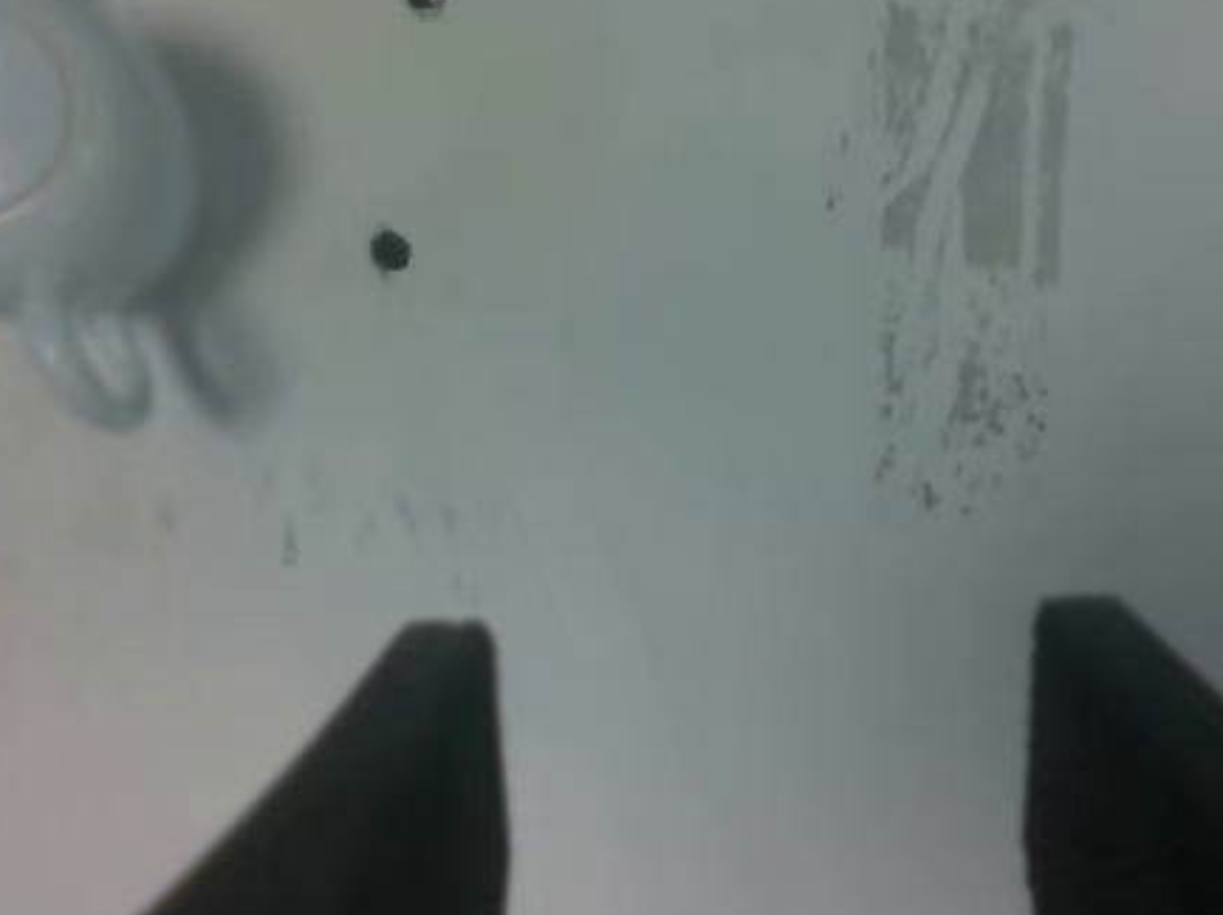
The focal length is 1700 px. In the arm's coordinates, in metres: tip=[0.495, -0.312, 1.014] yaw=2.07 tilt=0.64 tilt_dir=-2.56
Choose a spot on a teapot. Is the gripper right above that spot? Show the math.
Teapot: pixel (4, 151)
Where the gripper would land: (778, 695)
Gap right in the picture ≈ -0.151 m
Gap up in the picture ≈ 0.107 m
Picture right, in the arm's axes = (cos(yaw), sin(yaw)) = (cos(2.07), sin(2.07)) = (-0.479, 0.878)
Picture up, in the arm's axes = (-sin(yaw), cos(yaw)) = (-0.878, -0.479)
Move = gap right × picture right + gap up × picture up = -0.151 × (-0.479, 0.878) + 0.107 × (-0.878, -0.479) = (-0.022, -0.184) m
Goal = tip + move = (0.495, -0.312) + (-0.022, -0.184) = (0.473, -0.496) m
Distance to move = √((-0.022)² + (-0.184)²) = 0.185 m
Lined up (within 0.02 m)? 0.185 ≥ 0.02, so no
